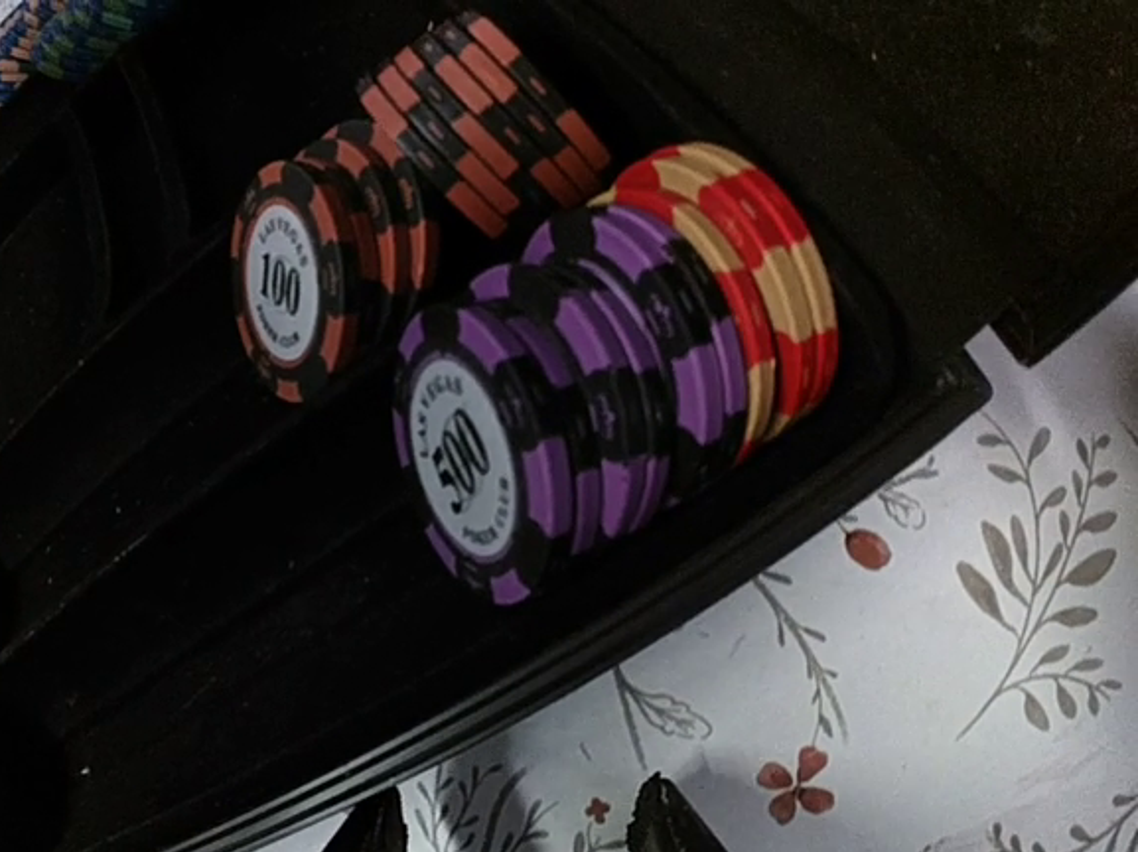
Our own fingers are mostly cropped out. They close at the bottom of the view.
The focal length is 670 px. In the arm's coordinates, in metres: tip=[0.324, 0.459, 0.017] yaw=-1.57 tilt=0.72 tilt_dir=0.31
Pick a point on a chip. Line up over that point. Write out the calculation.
Chip: pixel (294, 251)
Going straight down, the gripper lands at: (528, 801)
Offset right in the picture: about -0.026 m
Offset up in the picture: about 0.084 m
Picture right, in the arm's axes = (cos(yaw), sin(yaw)) = (cos(-1.57), sin(-1.57)) = (0.001, -1.000)
Picture up, in the arm's axes = (-sin(yaw), cos(yaw)) = (1.000, 0.001)
Move = offset right * picture right + offset up * picture up = -0.026 * (0.001, -1.000) + 0.084 * (1.000, 0.001) = (0.084, 0.026) m
Goal = tip + move = (0.324, 0.459) + (0.084, 0.026) = (0.408, 0.485) m
Length of the move = sqrt(0.084^2 + 0.026^2) = 0.088 m
Lined up before moving (within 0.02 m)? 0.088 >= 0.02, so no
